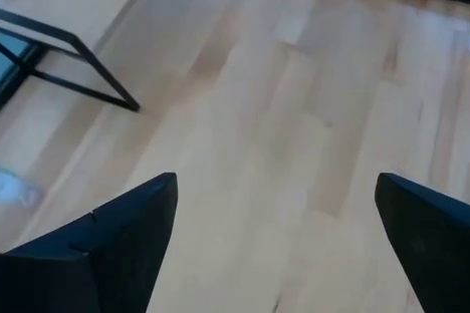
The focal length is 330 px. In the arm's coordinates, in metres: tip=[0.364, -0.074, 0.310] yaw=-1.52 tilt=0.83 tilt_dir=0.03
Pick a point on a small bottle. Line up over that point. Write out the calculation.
Small bottle: at (7, 191)
Where the gripper would land: (249, 273)
Gap right in the picture ≈ -0.288 m
Gap up in the picture ≈ 0.085 m
Picture right, in the arm's axes = (cos(yaw), sin(yaw)) = (cos(-1.52), sin(-1.52)) = (0.051, -0.999)
Picture up, in the arm's axes = (-sin(yaw), cos(yaw)) = (0.999, 0.051)
Move = gap right × picture right + gap up × picture up = -0.288 × (0.051, -0.999) + 0.085 × (0.999, 0.051) = (0.070, 0.292) m
Goal = tip + move = (0.364, -0.074) + (0.070, 0.292) = (0.434, 0.218) m
Length of the move = √(0.070² + 0.292²) = 0.300 m
Lined up before the move (within 0.02 m)? 0.300 ≥ 0.02, so no
